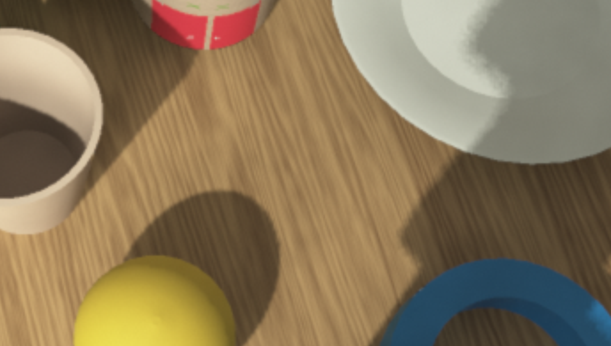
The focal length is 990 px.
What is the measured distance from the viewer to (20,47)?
0.40 metres

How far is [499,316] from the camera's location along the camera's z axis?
46.8 centimetres

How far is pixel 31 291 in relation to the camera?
1.431 feet

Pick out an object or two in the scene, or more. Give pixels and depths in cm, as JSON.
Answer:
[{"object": "ball", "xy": [155, 336], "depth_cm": 37.3}, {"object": "plate", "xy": [510, 0], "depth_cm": 52.1}, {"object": "cup", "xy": [7, 126], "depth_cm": 44.9}]

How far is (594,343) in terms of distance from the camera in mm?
445

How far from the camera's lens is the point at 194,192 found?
46.4 cm
